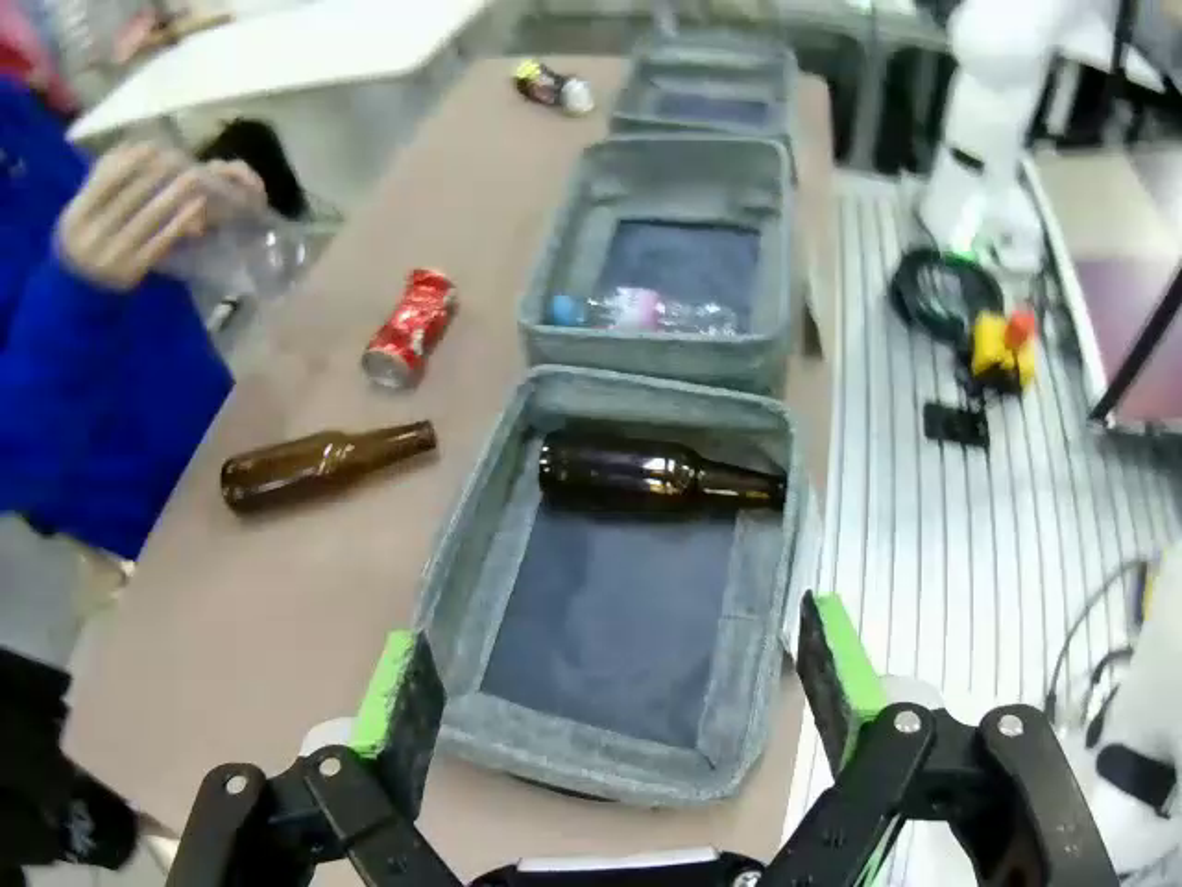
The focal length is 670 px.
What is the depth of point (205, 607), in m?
0.506
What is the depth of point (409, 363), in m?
0.597
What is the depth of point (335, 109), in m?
1.776
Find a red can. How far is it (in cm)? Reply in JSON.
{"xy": [409, 329], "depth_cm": 61.2}
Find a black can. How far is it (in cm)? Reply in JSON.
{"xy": [553, 85], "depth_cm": 86.6}
